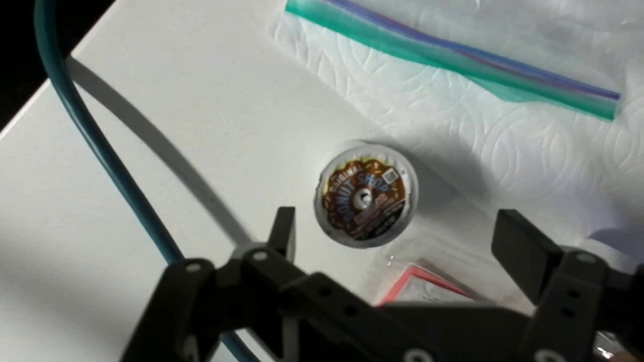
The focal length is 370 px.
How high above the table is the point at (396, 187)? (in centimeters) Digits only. 3.8
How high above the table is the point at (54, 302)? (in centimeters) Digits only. 0.0
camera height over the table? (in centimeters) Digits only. 20.0
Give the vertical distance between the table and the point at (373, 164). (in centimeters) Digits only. 3.6
